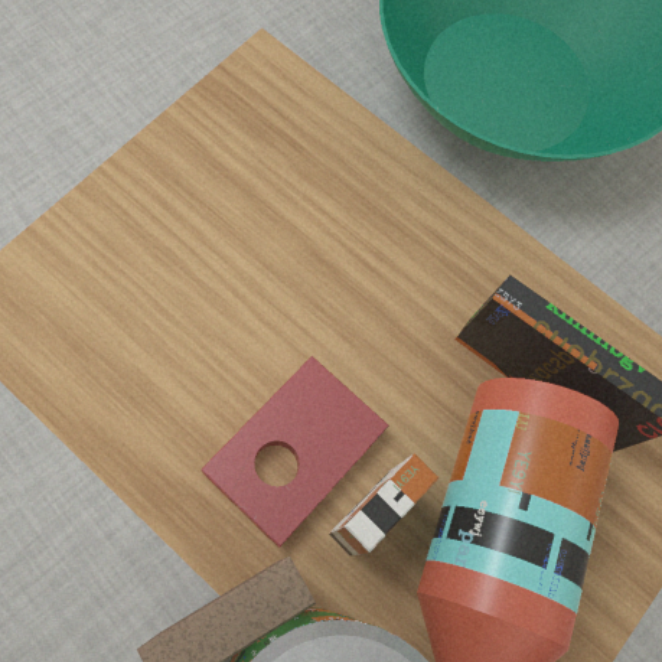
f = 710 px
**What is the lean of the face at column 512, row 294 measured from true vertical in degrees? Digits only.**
90

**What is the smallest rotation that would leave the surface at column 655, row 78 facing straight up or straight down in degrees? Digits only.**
56

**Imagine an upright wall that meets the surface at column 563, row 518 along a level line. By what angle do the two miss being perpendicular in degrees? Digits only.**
14

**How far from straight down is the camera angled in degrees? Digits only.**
21

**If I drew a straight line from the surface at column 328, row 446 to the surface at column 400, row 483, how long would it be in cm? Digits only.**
5

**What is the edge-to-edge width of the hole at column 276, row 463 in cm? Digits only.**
2

